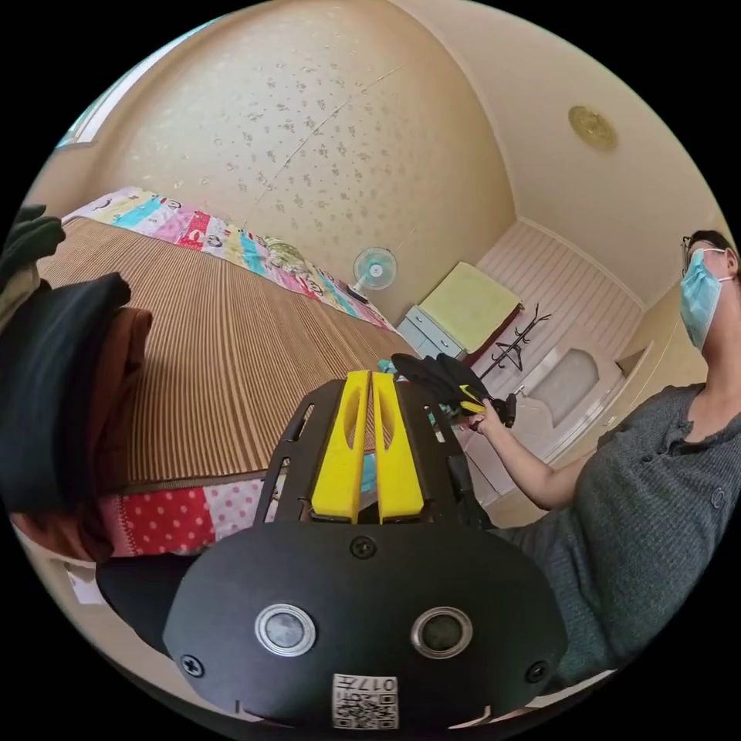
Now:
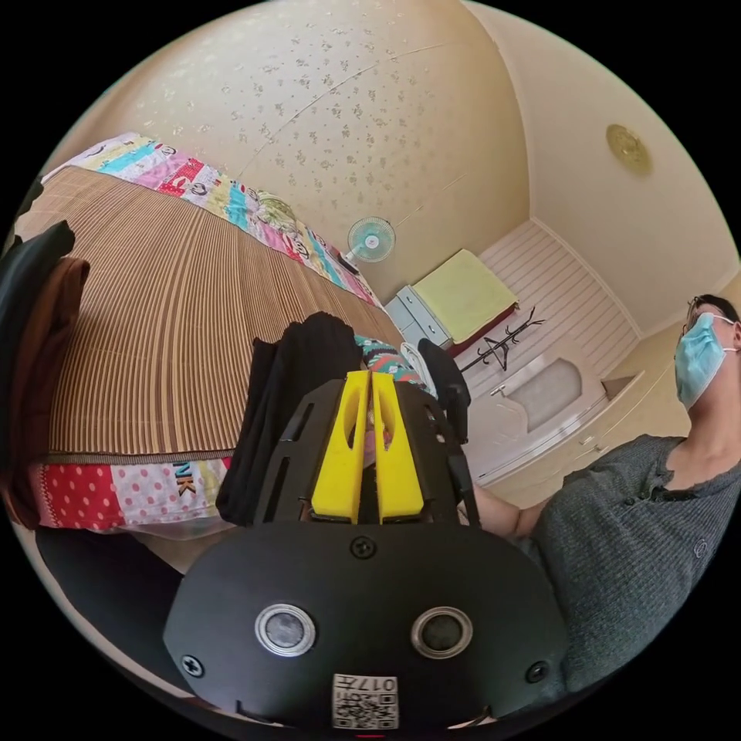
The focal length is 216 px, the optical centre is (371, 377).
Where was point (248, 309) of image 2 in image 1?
[289, 347]
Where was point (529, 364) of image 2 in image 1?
[543, 360]
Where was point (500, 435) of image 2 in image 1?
[527, 435]
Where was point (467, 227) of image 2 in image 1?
[460, 240]
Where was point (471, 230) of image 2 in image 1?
[464, 242]
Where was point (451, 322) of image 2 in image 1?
[461, 333]
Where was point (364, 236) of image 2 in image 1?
[368, 266]
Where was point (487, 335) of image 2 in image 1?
[498, 340]
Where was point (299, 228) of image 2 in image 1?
[308, 267]
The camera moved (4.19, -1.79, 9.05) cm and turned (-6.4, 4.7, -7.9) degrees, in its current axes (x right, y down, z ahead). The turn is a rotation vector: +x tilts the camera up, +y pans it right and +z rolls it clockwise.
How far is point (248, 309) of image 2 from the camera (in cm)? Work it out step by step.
Same point in image 1: (289, 347)
Lens distortion: too large to triangulate
Depth by eye ≈ 49.1 cm
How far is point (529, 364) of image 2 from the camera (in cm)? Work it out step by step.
Same point in image 1: (543, 360)
Lens distortion: too large to triangulate
Depth by eye ≈ 234.7 cm
